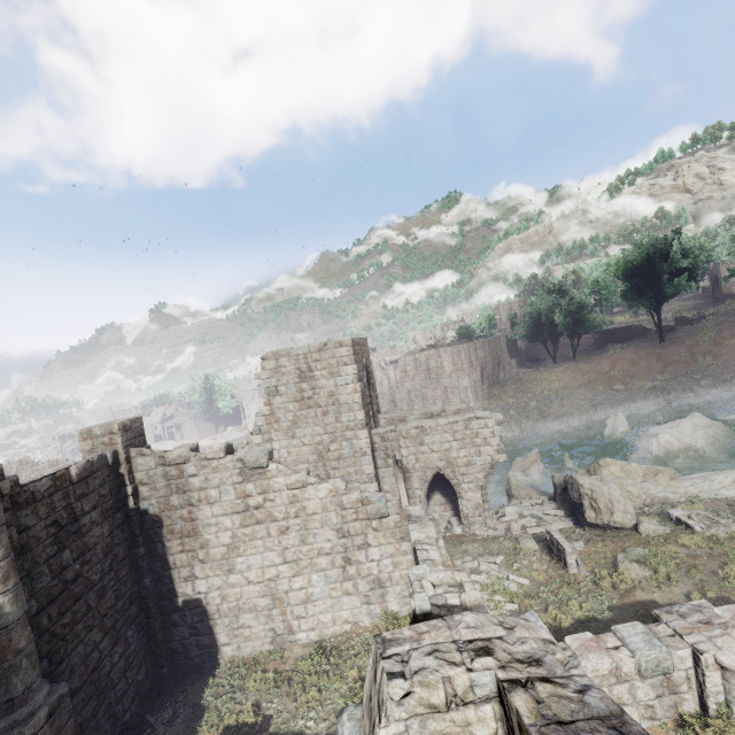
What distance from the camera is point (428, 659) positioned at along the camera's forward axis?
9.68 feet

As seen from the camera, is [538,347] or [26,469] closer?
[26,469]

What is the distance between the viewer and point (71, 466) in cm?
987

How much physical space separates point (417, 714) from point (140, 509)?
12.1 m

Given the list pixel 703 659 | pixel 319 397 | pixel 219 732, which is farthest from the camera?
pixel 319 397

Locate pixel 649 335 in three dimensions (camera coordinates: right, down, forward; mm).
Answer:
(35866, -4018, 46750)

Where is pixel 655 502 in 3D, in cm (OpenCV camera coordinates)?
(1177, 552, 1504)

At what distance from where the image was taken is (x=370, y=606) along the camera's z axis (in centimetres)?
1218

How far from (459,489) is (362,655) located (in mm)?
8216

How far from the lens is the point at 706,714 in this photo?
7.23 meters

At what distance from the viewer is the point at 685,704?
7.46 m

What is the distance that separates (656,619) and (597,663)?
7.08ft

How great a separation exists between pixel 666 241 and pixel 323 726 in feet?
158

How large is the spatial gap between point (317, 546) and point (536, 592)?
722 centimetres

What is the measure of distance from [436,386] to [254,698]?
36658 millimetres

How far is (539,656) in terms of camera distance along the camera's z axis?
2.90m

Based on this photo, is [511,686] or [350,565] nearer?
[511,686]

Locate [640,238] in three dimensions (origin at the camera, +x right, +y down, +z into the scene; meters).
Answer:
(30.17, -14.29, 40.66)

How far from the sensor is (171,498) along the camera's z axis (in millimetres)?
11891

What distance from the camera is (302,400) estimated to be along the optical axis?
55.0 feet

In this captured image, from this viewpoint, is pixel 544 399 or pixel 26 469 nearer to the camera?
pixel 26 469

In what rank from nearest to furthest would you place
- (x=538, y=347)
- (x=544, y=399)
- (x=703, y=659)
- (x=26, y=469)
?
(x=703, y=659), (x=26, y=469), (x=544, y=399), (x=538, y=347)

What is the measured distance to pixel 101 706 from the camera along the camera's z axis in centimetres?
951
